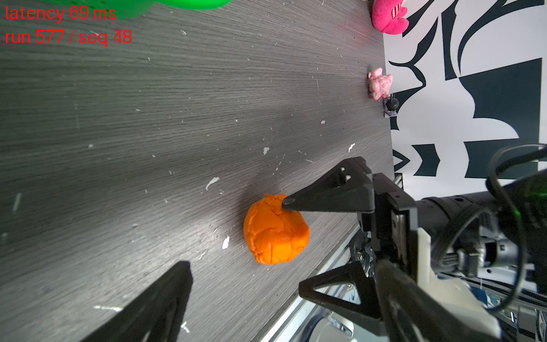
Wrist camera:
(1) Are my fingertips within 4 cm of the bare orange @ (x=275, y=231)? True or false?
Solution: false
